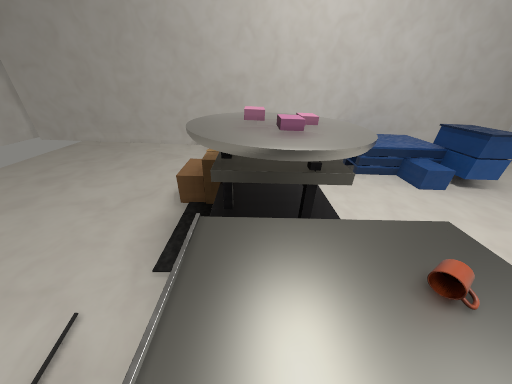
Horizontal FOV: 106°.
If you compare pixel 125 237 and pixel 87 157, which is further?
pixel 87 157

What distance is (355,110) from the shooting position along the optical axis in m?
4.062

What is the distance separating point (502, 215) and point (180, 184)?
3.762 meters

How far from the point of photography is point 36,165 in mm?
3003

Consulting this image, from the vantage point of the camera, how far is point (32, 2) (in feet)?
10.376

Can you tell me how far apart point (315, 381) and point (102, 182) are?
10.422 ft

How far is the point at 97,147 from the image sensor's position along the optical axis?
390.4cm

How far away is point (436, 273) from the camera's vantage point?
523 mm

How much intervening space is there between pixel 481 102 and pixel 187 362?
21.290 feet

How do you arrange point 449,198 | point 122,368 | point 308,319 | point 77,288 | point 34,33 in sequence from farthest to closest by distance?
point 34,33, point 449,198, point 77,288, point 122,368, point 308,319

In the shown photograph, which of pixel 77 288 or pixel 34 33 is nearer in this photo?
pixel 77 288

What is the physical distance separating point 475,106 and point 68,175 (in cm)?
763.0

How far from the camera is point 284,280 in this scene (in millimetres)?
506

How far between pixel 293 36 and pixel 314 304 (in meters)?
4.310

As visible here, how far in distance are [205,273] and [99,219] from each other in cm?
199.5

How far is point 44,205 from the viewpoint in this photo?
2.081m

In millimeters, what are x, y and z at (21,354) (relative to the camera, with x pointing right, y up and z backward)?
(-1180, -818, -963)

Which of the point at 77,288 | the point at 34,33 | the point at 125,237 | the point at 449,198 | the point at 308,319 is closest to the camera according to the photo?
the point at 308,319

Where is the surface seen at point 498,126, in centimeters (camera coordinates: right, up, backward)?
(541.9, 146.4, -427.8)

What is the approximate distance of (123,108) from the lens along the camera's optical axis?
3.963 metres

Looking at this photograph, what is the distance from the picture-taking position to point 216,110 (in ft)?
13.167

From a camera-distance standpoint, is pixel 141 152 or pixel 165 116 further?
pixel 165 116

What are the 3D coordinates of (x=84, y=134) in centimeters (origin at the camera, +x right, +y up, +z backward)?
(-376.4, 126.2, -420.2)
